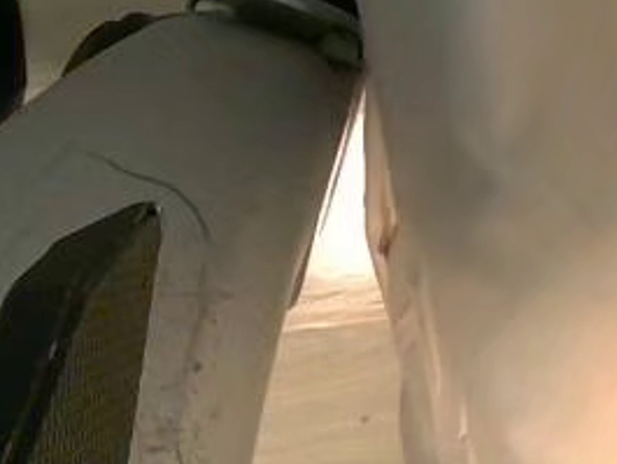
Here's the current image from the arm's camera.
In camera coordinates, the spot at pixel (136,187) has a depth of 156 mm.
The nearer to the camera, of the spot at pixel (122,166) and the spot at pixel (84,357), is the spot at pixel (84,357).
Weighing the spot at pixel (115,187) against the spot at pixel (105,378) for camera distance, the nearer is the spot at pixel (105,378).
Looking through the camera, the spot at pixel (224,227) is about 160 mm away.
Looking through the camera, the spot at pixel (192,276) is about 147 mm away.
